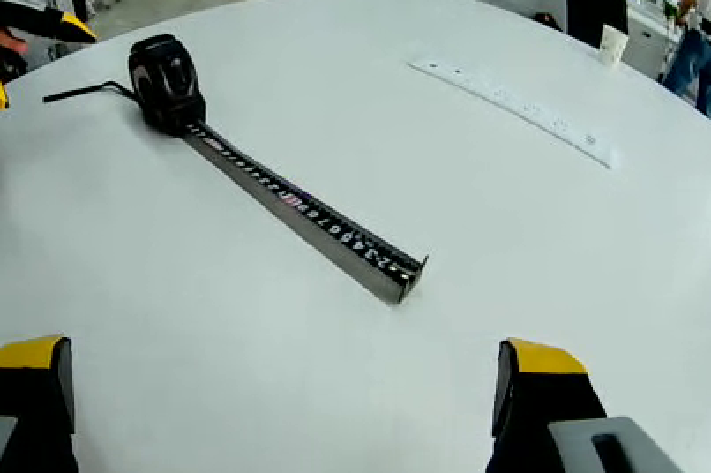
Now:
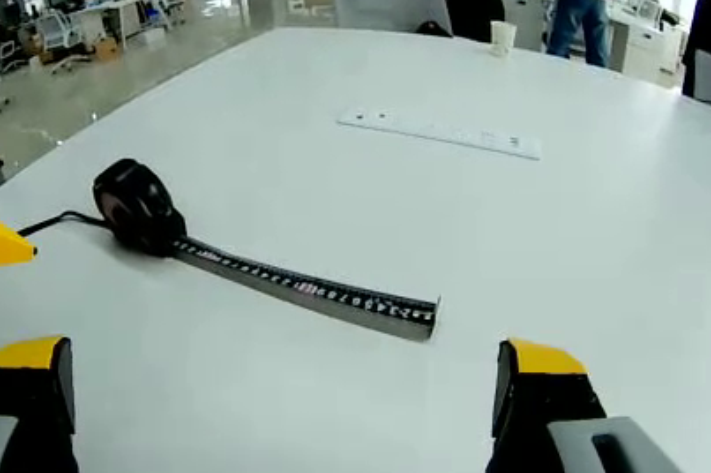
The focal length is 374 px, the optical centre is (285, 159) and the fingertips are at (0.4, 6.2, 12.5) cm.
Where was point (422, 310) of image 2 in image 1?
[402, 266]
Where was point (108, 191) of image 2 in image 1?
[140, 60]
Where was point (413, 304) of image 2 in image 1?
[396, 255]
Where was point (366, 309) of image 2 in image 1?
[341, 242]
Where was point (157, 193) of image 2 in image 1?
[180, 67]
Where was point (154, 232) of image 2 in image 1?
[170, 109]
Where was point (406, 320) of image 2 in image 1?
[380, 270]
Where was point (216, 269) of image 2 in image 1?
[216, 158]
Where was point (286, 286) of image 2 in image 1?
[272, 192]
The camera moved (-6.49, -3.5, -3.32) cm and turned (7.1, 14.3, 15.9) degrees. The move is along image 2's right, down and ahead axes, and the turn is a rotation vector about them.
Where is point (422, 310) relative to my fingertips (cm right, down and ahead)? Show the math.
Match in image 1: (402, 266)
Lens distortion: too large to triangulate
Depth ≈ 24.4 cm
Right of the camera ≈ 10.0 cm
Down from the camera ≈ 11.0 cm
Offset = (right, down, depth) − fingertips = (10.0, 11.0, 24.4) − (0.4, 6.2, 12.5) = (9.6, 4.8, 11.9) cm
Between the fingers? no
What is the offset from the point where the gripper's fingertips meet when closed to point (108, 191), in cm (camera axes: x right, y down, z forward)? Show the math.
Match in image 1: (140, 60)
Lens distortion: large, but it has little effect on this depth
Corrected for the turn = (140, 60) rotated by (-7.1, -14.3, -15.9) degrees = (4, 160)
Parallax in x = 4 − 108 = -104 px
Pixels from centre = 4 − 285 = -281 px
Depth = (focal length × move right − pixels from centre × move ahead) / parallax = (374 × (-6.49) − (-281) × (-3.32)) / (-104) = (-2427.26 − 932.92) / (-104) = -3360.18 / (-104) = 32.3 cm
Right of the camera ≈ -16.6 cm
Down from the camera ≈ 3.0 cm
Offset = (right, down, depth) − fingertips = (-16.6, 3.0, 32.3) − (0.4, 6.2, 12.5) = (-17.0, -3.2, 19.8) cm
Between the fingers? no
